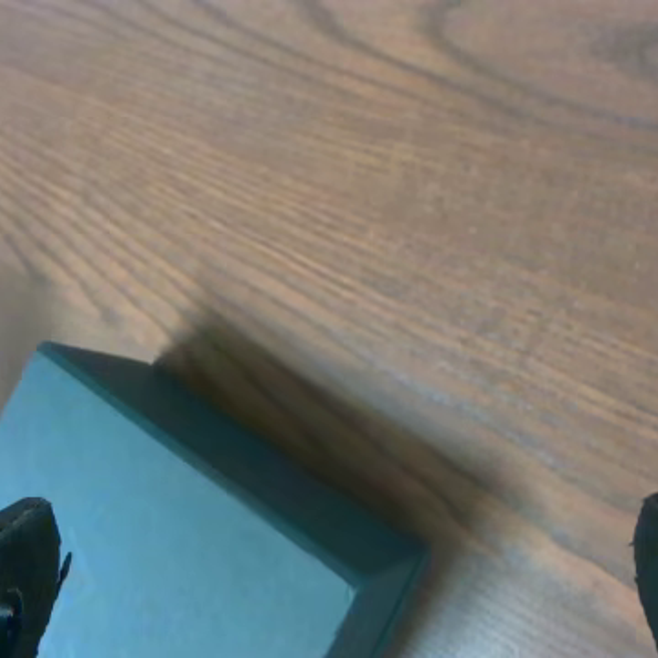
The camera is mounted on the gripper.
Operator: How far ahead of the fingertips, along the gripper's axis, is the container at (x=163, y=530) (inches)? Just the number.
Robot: 4.4
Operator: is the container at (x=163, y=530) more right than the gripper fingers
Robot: no
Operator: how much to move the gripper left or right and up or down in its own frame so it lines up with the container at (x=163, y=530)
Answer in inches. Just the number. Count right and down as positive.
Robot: [-2.8, 4.1]
